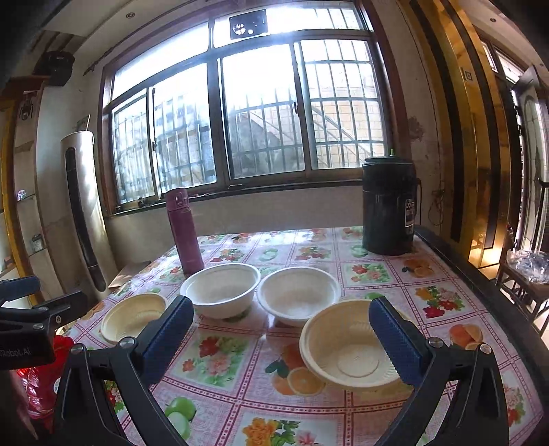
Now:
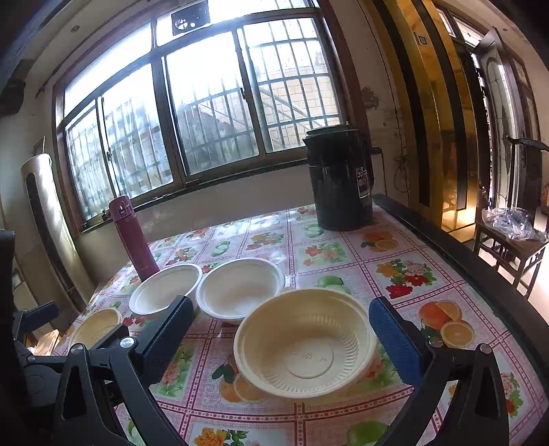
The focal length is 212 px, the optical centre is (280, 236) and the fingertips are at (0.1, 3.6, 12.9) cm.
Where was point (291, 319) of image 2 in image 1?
[347, 325]
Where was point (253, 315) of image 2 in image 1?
[316, 317]
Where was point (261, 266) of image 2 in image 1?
[318, 276]
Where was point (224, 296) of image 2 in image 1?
[280, 298]
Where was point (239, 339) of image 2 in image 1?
[305, 336]
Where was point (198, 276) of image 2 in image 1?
[256, 276]
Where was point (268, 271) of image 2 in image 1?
[325, 281]
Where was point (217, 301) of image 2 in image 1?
[274, 301]
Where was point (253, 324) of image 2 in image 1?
[315, 325]
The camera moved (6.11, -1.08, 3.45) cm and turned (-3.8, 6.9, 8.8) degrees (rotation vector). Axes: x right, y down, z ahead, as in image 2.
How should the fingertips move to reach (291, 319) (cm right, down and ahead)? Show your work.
Same point in image 1: (347, 325)
Lens distortion: too large to triangulate
Estimated depth: about 25.4 cm
Right of the camera: about 1.4 cm
Down from the camera: about 10.5 cm
Offset = (right, down, depth) - fingertips = (1.4, 10.5, 25.4) - (0.1, 3.6, 12.9) = (1.3, 6.9, 12.5) cm
Between the fingers? no
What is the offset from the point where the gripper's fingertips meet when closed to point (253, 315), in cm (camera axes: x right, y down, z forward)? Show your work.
Same point in image 1: (316, 317)
Lens distortion: too large to triangulate
Estimated depth: about 23.5 cm
Right of the camera: about -3.2 cm
Down from the camera: about 9.3 cm
Offset = (right, down, depth) - fingertips = (-3.2, 9.3, 23.5) - (0.1, 3.6, 12.9) = (-3.3, 5.7, 10.6) cm
Between the fingers? no
